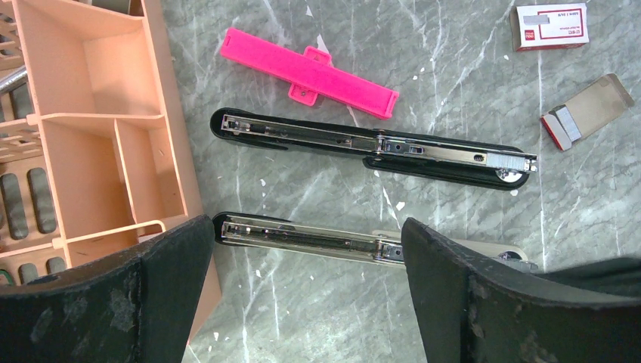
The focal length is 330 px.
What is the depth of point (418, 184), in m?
0.31
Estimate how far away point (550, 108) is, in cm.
31.5
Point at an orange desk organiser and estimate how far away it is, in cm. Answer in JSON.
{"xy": [91, 128], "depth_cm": 24.0}
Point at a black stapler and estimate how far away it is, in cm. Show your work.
Pixel: (370, 147)
Opposite edges: (209, 125), (534, 172)
Size in pixels = sqrt((534 - 209)^2 + (172 - 125)^2) = 328 px
Actual size: about 28.1 cm
Distance from the camera = focal length * actual size / size in pixels = 330 * 28.1 / 328 = 28.3 cm
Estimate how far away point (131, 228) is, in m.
0.20
